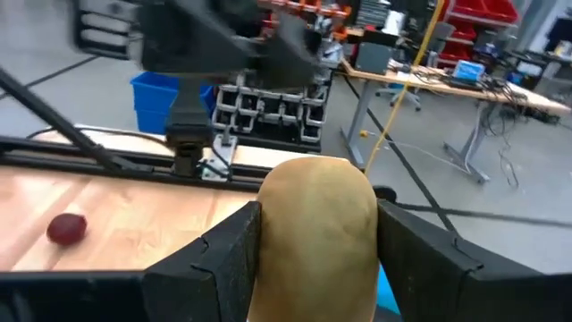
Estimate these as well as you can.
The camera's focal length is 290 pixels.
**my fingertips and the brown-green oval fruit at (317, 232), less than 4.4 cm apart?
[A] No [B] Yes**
B

